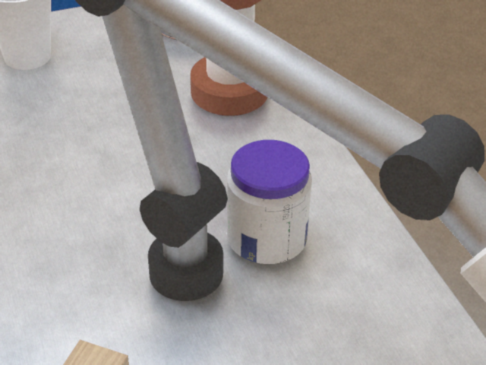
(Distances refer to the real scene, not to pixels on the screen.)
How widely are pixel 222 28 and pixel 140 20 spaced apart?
0.268 feet

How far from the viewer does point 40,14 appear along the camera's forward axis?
113.9 cm

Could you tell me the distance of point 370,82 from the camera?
2600mm

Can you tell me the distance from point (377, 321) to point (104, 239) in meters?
0.29

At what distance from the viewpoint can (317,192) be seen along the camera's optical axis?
3.332 feet

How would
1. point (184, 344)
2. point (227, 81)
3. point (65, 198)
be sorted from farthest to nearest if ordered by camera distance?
point (227, 81), point (65, 198), point (184, 344)

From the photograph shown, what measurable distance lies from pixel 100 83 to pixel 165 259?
361 mm

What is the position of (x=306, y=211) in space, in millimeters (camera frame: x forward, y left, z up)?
(906, -63, -28)

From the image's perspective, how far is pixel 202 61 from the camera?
114.5cm

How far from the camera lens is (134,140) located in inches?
42.55

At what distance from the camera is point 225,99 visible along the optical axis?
3.603ft

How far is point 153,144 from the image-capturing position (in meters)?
0.80

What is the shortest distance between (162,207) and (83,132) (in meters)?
0.30

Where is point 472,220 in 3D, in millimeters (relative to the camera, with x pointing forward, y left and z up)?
(656, -164, -27)

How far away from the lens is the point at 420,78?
2618 mm

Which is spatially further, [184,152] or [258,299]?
[258,299]

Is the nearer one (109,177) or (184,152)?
(184,152)
